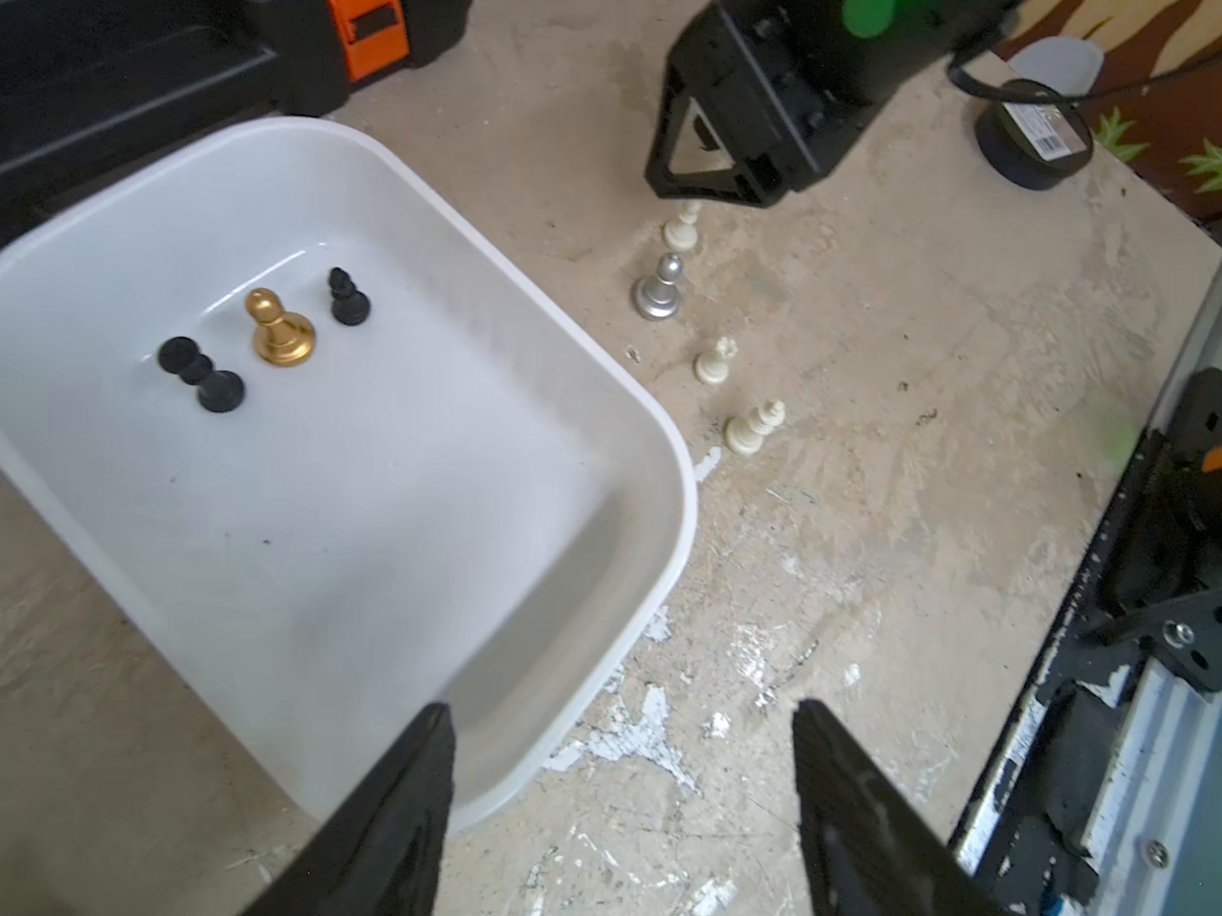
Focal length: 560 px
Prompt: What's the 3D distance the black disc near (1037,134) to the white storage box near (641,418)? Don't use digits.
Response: sixteen inches

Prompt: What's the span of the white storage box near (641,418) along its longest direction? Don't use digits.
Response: ten inches

